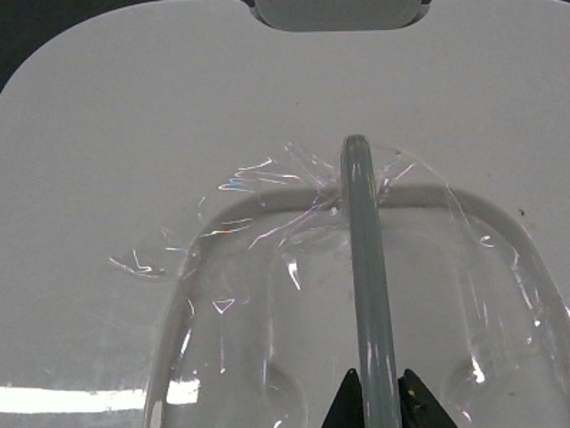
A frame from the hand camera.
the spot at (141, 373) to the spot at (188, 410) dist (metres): 0.013
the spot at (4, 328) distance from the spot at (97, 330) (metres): 0.021
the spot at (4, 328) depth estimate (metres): 0.134
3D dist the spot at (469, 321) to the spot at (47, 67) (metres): 0.155
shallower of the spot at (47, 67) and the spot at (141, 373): spot at (141, 373)
